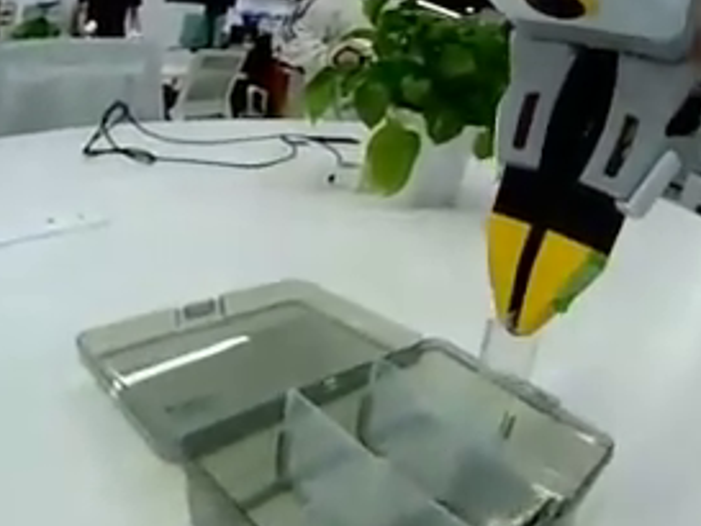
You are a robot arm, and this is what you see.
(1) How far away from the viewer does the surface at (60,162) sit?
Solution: 71.9 centimetres
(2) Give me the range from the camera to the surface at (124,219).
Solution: 52.5 centimetres
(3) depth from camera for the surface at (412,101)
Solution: 66.7 centimetres
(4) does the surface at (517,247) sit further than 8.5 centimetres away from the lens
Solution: Yes
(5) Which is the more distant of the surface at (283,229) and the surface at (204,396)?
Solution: The surface at (283,229)
